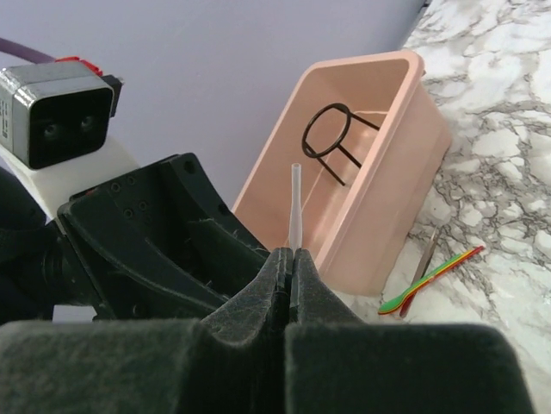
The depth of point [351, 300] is 20 inches.
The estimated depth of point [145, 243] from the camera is 7 inches.
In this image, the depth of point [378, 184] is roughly 16 inches.
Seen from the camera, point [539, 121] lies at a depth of 16 inches.
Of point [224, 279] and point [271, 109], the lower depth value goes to point [224, 279].
